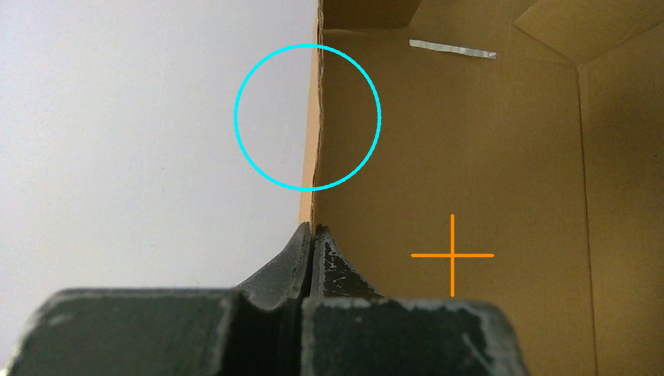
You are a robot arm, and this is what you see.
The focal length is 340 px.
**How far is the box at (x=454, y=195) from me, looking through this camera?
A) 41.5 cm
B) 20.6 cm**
B) 20.6 cm

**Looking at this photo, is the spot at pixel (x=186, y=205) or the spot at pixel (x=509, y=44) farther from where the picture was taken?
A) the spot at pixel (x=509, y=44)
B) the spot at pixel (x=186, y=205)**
B) the spot at pixel (x=186, y=205)

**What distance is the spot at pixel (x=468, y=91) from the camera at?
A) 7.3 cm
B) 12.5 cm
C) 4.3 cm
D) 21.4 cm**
D) 21.4 cm

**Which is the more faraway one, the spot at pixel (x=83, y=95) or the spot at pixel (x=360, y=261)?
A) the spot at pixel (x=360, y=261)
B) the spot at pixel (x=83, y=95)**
B) the spot at pixel (x=83, y=95)

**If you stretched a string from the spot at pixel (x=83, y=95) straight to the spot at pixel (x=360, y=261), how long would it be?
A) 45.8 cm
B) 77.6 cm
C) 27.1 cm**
A) 45.8 cm

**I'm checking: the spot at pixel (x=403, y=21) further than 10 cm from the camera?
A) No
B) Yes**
B) Yes

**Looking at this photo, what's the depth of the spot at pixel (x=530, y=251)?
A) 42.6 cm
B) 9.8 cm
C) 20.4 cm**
C) 20.4 cm

